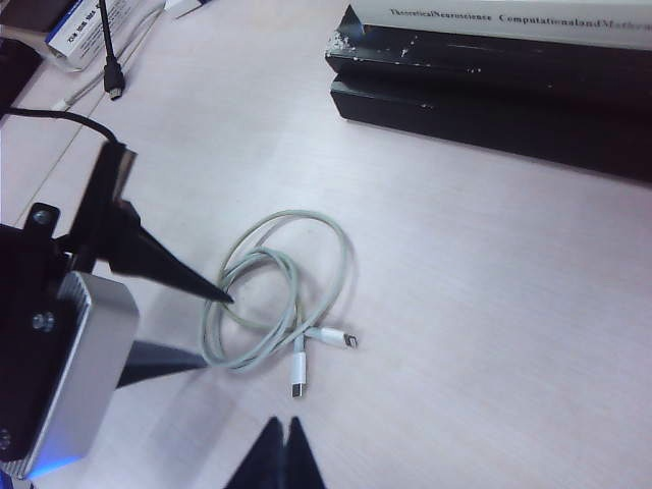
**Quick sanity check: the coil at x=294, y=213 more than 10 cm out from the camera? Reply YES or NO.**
YES

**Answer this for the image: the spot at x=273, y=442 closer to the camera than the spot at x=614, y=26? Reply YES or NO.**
YES

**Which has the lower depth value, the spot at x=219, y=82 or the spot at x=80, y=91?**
The spot at x=219, y=82

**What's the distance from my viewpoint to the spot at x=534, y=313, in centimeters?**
Approximately 21.8 cm

